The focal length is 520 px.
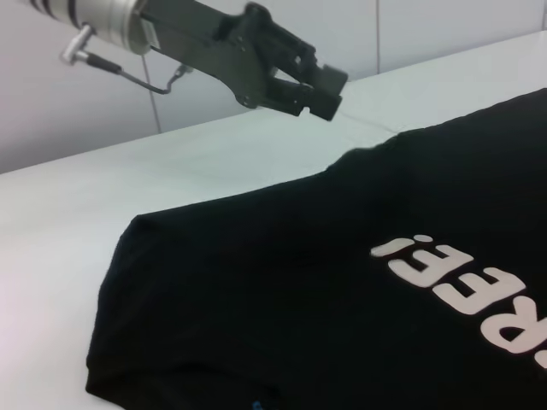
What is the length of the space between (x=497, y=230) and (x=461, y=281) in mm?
76

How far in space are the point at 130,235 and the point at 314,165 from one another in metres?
0.215

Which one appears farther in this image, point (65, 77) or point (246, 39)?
point (65, 77)

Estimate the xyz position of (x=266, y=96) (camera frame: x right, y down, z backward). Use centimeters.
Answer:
(-1.1, -9.5, -44.9)

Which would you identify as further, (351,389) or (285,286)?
(285,286)

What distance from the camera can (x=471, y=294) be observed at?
0.327 meters

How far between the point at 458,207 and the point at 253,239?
6.75 inches

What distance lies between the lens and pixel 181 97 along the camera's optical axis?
2.584 ft

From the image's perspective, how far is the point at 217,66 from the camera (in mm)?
442

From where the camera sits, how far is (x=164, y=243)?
421 mm

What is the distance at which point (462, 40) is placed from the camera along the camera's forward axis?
0.973 metres

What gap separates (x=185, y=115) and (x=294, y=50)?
0.400 metres

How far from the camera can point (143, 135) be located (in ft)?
2.565

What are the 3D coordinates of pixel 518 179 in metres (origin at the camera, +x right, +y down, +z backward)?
(0.213, -0.023, -0.464)

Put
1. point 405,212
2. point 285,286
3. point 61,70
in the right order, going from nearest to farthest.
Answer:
point 285,286 → point 405,212 → point 61,70

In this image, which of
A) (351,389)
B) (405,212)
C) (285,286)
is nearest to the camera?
(351,389)

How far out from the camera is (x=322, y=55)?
0.862m

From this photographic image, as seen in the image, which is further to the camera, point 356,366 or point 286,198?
point 286,198

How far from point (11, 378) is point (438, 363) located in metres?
0.250

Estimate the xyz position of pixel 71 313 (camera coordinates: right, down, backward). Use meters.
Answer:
(-0.146, 0.076, -0.368)

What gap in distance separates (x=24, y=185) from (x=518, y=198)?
1.721 feet

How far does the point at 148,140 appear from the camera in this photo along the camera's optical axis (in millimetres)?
711

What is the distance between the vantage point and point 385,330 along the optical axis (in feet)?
1.003
